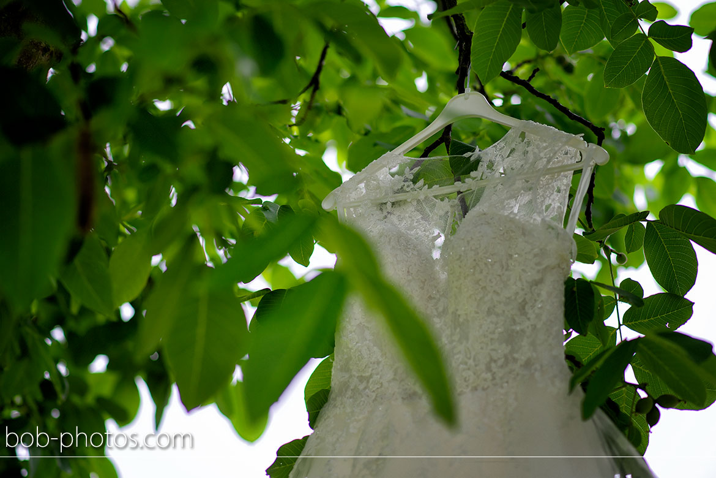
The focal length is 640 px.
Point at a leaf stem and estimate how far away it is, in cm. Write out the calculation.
Location: (614, 284)
Edges: (606, 245), (622, 341)
Size in the image = sqrt((622 - 606)^2 + (341 - 245)^2) = 97 px
Physical size ≈ 13.9 cm
Depth = focal length * physical size / size in the image = 640 * 13.9 / 97 = 91.7 cm
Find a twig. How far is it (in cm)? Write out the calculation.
Location: (310, 84)
Edges: (293, 125), (328, 43)
Size in the image = sqrt((328 - 293)^2 + (125 - 43)^2) = 89 px
Physical size ≈ 15.5 cm
Depth = focal length * physical size / size in the image = 640 * 15.5 / 89 = 111.5 cm
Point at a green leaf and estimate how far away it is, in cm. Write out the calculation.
Location: (290, 336)
Edges: (248, 410), (332, 271)
Size in the image = sqrt((332 - 248)^2 + (410 - 271)^2) = 162 px
Physical size ≈ 11.4 cm
Depth = focal length * physical size / size in the image = 640 * 11.4 / 162 = 45.0 cm
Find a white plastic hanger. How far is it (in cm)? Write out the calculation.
Location: (488, 113)
Edges: (331, 192), (607, 153)
Size in the image = sqrt((607 - 331)^2 + (192 - 153)^2) = 279 px
Physical size ≈ 38.4 cm
Depth = focal length * physical size / size in the image = 640 * 38.4 / 279 = 88.1 cm
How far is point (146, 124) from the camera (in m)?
0.545
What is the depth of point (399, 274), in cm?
88.9
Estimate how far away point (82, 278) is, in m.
0.654
